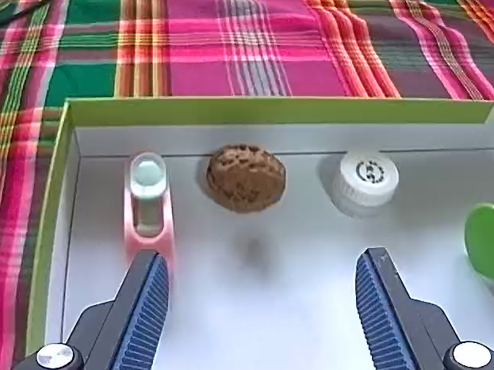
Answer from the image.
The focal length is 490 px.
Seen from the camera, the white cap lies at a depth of 7.8 inches.
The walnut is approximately 1.3 inches in width.
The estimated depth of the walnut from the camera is 7.4 inches.
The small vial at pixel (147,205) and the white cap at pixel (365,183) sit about 3.5 inches from each other.
